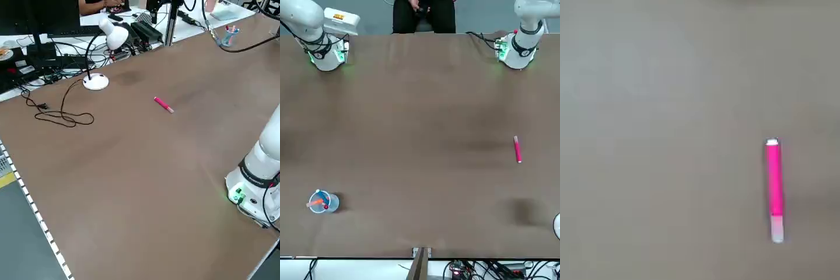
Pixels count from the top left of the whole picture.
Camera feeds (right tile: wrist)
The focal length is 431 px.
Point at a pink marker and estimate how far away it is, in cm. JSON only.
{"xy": [774, 191], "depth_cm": 54.6}
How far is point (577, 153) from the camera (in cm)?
54.6
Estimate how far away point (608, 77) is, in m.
0.525
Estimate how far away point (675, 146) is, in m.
0.543
